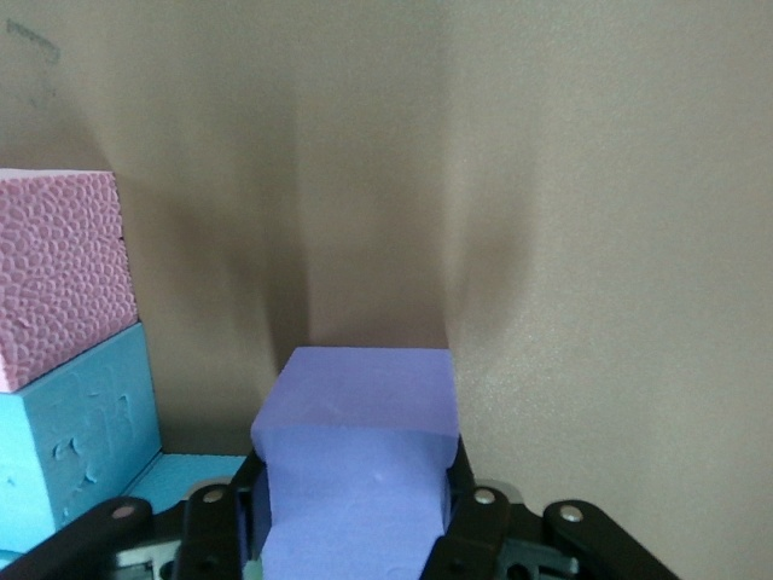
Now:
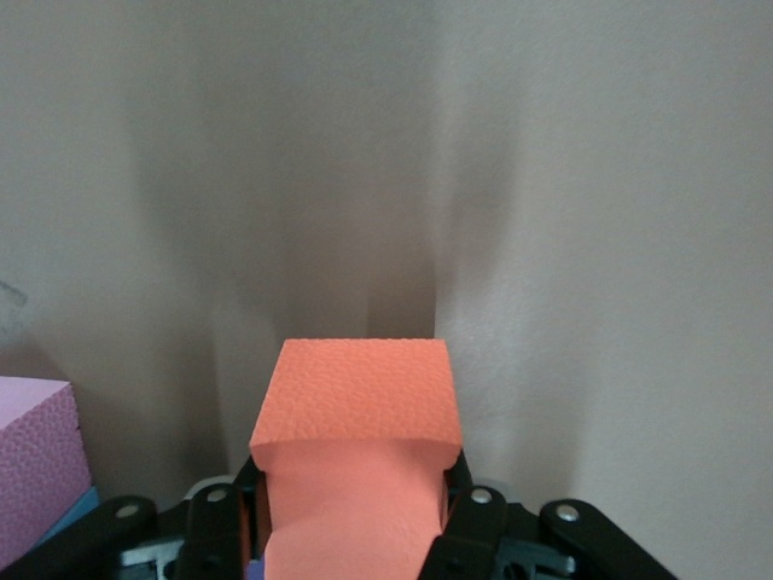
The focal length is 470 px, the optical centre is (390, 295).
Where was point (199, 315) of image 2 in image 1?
[277, 56]
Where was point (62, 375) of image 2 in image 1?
[102, 162]
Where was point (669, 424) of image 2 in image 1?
out of view
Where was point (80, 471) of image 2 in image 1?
[124, 296]
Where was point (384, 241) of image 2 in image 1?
out of view
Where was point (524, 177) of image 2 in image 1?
out of view
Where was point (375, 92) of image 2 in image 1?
out of view
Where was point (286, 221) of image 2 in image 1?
out of view
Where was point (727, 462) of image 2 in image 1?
out of view
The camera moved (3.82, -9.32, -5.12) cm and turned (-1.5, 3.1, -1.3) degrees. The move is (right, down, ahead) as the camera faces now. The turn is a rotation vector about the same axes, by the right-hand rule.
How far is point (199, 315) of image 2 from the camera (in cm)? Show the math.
Same point in image 1: (277, 56)
Lens distortion: small
With the camera's turn undone = (277, 56) rotated by (1.5, -3.1, 1.3) degrees = (254, 34)
Shift in y = 34 - 315 = -281 px
Pixels from centre = 34 - 295 = -261 px
Depth = (focal length · move down - pixels from centre · move ahead) / shift = (470 · (-9.32) - (-261) · (-5.12)) / (-281) = (-4380.4 - 1336.32) / (-281) = -5716.72 / (-281) = 20.3 cm
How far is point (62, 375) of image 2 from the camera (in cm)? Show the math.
Same point in image 1: (102, 162)
Lens distortion: small
With the camera's turn undone = (102, 162) rotated by (1.5, -3.1, 1.3) degrees = (67, 136)
Shift in y = 136 - 375 = -239 px
Pixels from centre = 136 - 295 = -159 px
Depth = (focal length · move down - pixels from centre · move ahead) / shift = (470 · (-9.32) - (-159) · (-5.12)) / (-239) = (-4380.4 - 814.08) / (-239) = -5194.48 / (-239) = 21.7 cm
